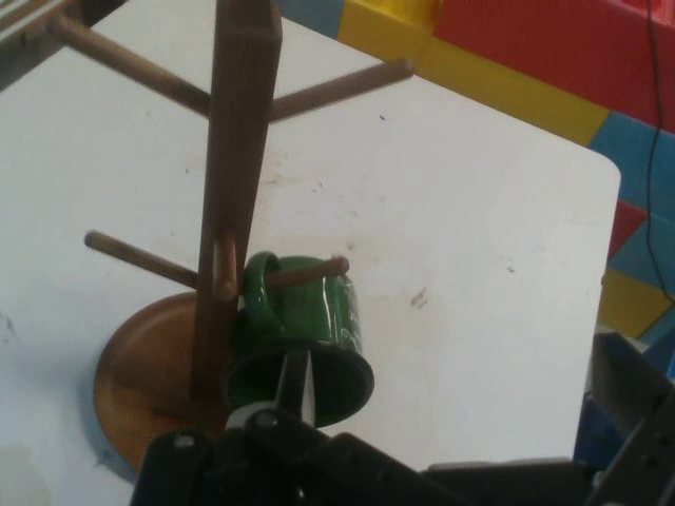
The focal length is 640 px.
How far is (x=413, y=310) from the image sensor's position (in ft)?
1.790

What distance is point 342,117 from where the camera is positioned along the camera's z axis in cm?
67.5

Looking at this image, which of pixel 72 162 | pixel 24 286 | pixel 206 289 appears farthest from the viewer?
pixel 72 162

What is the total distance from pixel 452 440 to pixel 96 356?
0.879 feet

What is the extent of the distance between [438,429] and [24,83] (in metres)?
0.486

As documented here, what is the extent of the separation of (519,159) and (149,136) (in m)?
0.386

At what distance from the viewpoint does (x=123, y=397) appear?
428mm

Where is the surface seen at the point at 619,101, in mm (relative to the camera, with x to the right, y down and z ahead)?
(415, -223, 951)

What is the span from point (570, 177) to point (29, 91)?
0.552 m

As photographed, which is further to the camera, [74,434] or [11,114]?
[11,114]

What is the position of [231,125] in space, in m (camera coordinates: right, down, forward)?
(-0.041, -0.048, 0.245)

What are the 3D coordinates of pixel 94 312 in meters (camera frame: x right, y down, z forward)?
(-0.182, 0.045, 0.479)

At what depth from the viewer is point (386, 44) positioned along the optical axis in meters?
1.012

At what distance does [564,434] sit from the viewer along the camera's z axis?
1.654 ft

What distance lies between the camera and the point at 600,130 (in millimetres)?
996

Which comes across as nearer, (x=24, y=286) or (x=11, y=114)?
(x=24, y=286)

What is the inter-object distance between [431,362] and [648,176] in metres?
0.691

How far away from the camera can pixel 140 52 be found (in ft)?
2.185

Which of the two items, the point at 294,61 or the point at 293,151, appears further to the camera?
the point at 294,61

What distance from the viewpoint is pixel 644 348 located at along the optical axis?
4.234 ft

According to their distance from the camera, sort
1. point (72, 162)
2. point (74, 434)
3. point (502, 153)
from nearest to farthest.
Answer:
point (74, 434) → point (72, 162) → point (502, 153)

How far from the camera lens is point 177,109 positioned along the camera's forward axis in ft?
2.059

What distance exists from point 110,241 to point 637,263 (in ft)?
3.473
